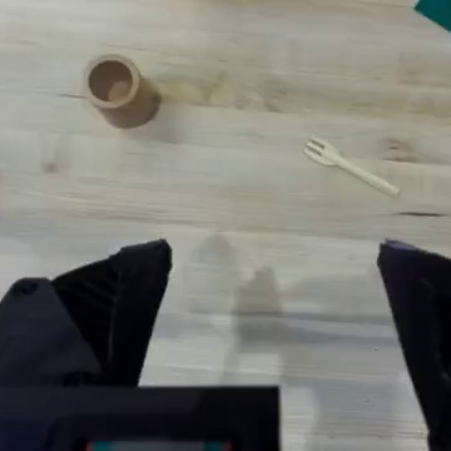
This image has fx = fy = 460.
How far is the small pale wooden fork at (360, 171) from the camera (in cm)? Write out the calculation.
True span ≈ 11.3 cm
Endpoints: (305, 144), (398, 190)
Span in pixels = √((398 − 305)² + (190 − 144)²) = 104 px
Depth = focal length × true span / span in pixels = 460 × 11.3 / 104 = 50.0 cm
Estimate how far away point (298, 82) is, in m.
0.52
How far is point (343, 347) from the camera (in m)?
0.47
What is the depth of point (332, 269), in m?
0.49
